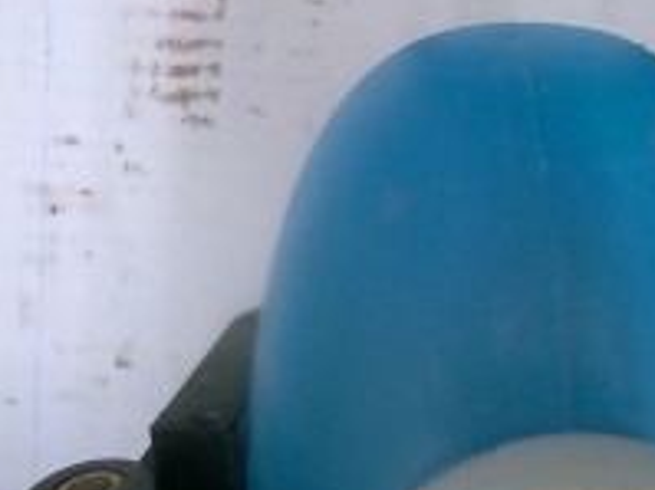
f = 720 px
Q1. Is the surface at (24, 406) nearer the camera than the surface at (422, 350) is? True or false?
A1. False

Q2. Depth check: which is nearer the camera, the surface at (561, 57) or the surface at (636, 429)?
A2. I'd say the surface at (636, 429).

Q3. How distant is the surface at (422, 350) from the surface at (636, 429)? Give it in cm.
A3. My estimate is 2.1 centimetres.

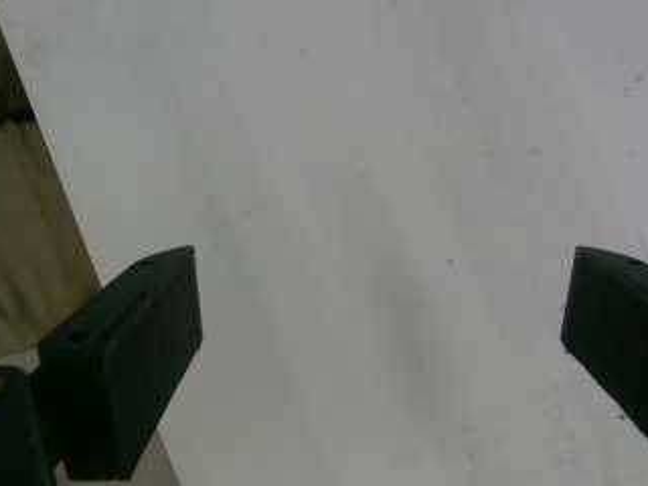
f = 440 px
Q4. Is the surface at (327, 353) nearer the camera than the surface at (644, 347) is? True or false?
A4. False

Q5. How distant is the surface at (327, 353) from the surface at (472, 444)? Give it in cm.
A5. My estimate is 8.0 centimetres.

